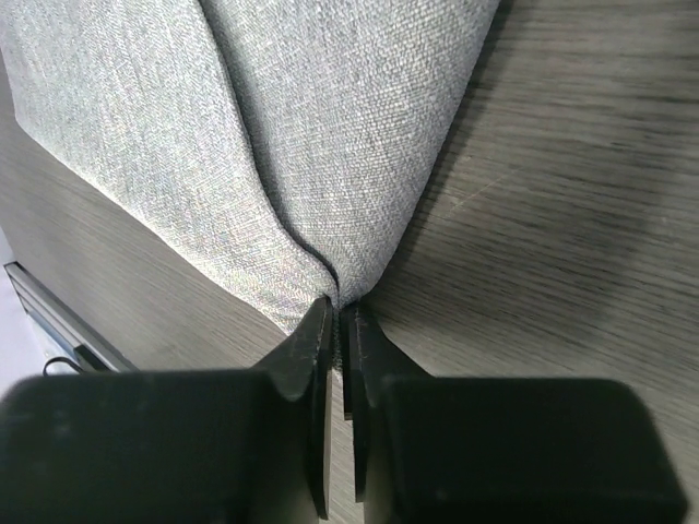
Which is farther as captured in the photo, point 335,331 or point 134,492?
point 335,331

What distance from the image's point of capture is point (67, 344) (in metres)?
0.514

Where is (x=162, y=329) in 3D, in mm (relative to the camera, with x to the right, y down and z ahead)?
(-128, 46, 289)

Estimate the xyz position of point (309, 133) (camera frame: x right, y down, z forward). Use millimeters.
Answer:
(-11, -34, 115)

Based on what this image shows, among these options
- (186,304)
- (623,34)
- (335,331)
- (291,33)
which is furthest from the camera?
(186,304)

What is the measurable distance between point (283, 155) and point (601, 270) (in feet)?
0.289

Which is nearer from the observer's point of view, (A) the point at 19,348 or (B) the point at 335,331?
(B) the point at 335,331

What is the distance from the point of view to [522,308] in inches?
4.40

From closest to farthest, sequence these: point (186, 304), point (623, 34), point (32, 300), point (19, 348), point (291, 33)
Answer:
point (623, 34)
point (291, 33)
point (186, 304)
point (32, 300)
point (19, 348)

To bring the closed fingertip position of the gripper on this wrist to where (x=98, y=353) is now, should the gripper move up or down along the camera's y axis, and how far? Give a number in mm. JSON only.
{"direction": "down", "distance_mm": 75}

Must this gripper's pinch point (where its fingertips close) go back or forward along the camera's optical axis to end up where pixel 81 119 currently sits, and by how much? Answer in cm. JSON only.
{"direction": "forward", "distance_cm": 3.2}

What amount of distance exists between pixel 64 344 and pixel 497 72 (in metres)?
0.594

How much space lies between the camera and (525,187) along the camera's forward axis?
9.8 centimetres

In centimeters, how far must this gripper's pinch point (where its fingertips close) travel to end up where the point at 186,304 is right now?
13.4

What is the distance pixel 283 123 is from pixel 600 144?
3.12 inches

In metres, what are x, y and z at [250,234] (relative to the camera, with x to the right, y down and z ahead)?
(-0.034, -0.009, 0.143)

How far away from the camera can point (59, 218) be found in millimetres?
334

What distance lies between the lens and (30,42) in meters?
0.192

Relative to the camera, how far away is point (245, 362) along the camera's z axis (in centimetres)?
22.9

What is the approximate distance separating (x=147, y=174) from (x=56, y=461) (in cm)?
15.5

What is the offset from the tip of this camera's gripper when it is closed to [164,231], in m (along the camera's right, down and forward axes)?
(-0.072, -0.030, 0.021)

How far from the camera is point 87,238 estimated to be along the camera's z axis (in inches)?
12.16

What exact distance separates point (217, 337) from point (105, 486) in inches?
8.58

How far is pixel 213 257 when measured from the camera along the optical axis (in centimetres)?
16.0

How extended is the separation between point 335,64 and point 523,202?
55mm

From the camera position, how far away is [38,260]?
43.5 cm

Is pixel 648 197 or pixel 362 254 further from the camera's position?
pixel 362 254
